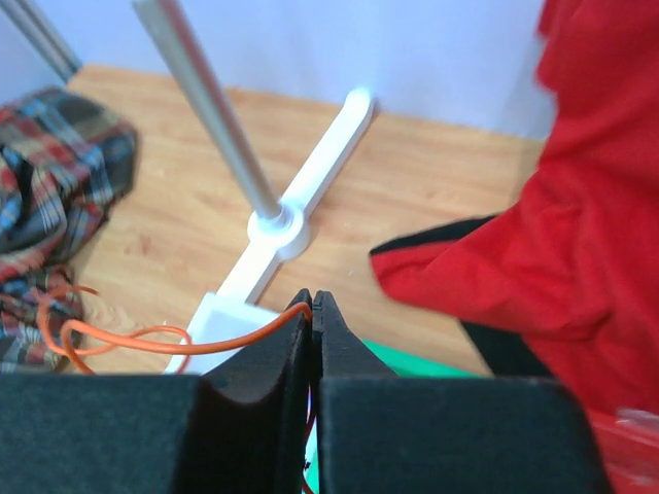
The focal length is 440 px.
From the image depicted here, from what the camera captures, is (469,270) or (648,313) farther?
(469,270)

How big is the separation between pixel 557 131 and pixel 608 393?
8.00 inches

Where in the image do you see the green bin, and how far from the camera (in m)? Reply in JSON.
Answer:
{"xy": [416, 362], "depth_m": 0.284}

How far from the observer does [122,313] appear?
0.434m

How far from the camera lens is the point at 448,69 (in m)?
0.428

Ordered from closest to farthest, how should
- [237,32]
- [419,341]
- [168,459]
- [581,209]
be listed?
[168,459], [581,209], [419,341], [237,32]

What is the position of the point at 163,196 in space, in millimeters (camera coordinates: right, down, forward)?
(-188, -58, 501)

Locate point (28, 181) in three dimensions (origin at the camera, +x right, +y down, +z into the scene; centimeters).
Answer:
(-31.9, -6.9, 46.7)

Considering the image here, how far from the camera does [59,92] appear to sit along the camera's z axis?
0.546 metres

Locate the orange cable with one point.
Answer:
(179,342)

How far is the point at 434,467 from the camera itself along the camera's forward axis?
3.0 centimetres

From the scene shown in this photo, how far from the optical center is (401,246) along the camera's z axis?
0.399m

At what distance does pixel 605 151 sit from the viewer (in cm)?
32.6

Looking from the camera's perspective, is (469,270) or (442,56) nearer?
(469,270)

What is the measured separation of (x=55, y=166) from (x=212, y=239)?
0.612 ft

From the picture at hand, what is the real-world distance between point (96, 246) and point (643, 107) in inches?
20.00

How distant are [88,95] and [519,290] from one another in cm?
61.6

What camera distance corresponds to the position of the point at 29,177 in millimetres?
468

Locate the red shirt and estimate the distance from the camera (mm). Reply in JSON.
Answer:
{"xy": [654, 237], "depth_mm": 324}

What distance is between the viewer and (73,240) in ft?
1.528
